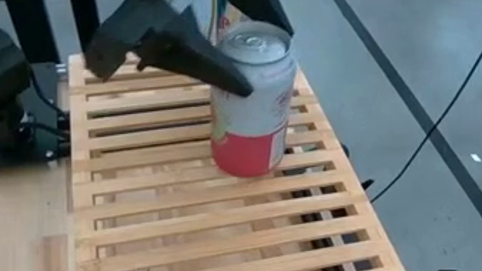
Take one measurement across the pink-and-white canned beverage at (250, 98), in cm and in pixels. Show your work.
Physical size ≈ 13.0 cm
Endpoints: (239, 176), (262, 24)
Size in the image = sqrt((262 - 239)^2 + (176 - 24)^2) = 154 px
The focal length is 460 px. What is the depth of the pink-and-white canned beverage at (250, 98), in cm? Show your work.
Distance from the camera = focal length * physical size / size in the image = 460 * 13.0 / 154 = 38.8 cm
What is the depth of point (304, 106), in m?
0.492
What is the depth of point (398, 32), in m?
2.464
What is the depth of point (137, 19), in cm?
26.6
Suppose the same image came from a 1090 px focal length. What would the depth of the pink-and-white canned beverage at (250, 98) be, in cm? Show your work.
Distance from the camera = focal length * physical size / size in the image = 1090 * 13.0 / 154 = 92.0 cm
